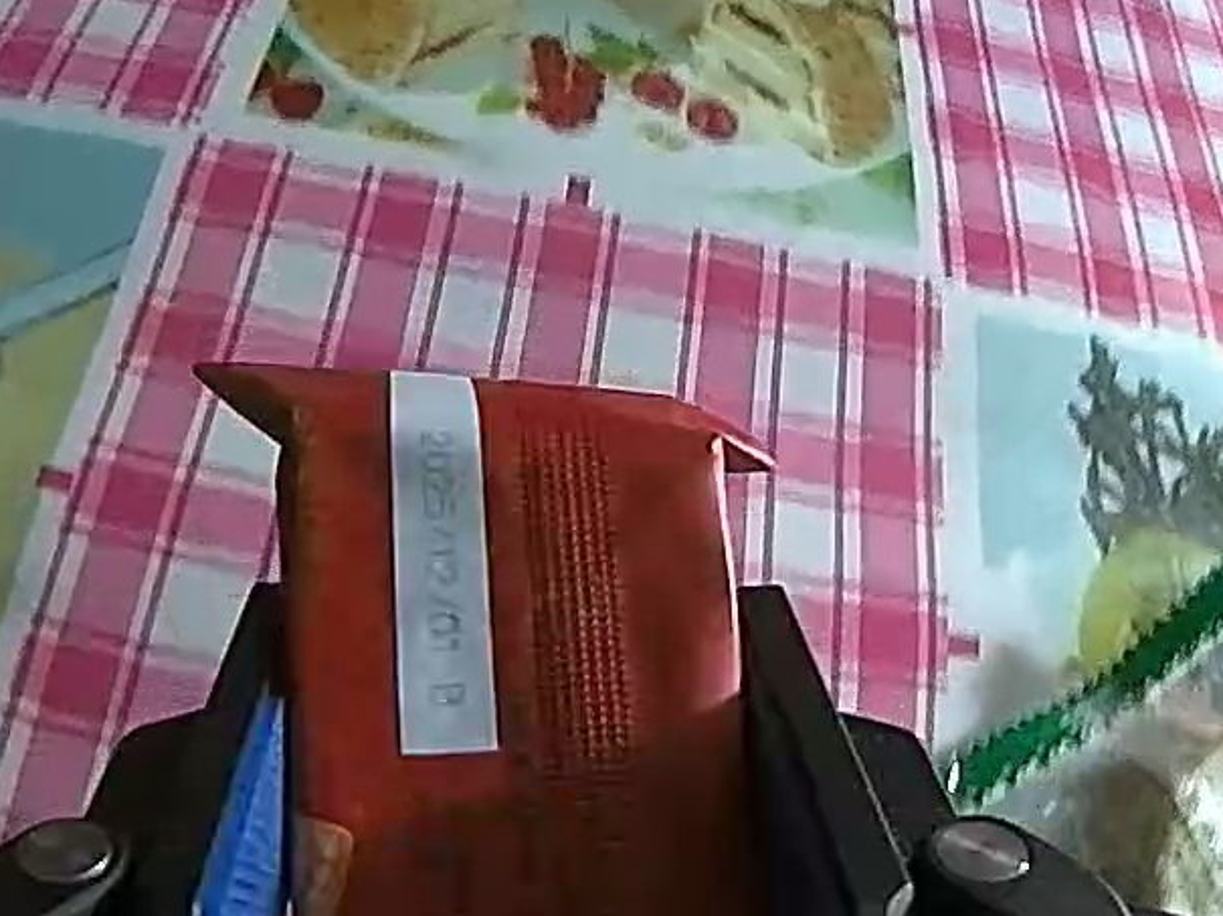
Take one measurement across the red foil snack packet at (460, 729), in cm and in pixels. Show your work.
Real span: about 3.9 cm
Edge pixels: (291, 736), (741, 719)
Apparent span = sqrt((741 - 291)^2 + (736 - 719)^2) = 450 px
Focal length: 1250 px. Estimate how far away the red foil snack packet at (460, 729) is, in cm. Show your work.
Distance from the camera = focal length * real span / apparent span = 1250 * 3.9 / 450 = 10.8 cm
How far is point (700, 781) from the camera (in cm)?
10.1
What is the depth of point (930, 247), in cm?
20.5
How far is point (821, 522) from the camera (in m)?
0.17
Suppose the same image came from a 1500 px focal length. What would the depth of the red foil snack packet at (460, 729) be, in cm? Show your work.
Distance from the camera = focal length * real span / apparent span = 1500 * 3.9 / 450 = 13.0 cm
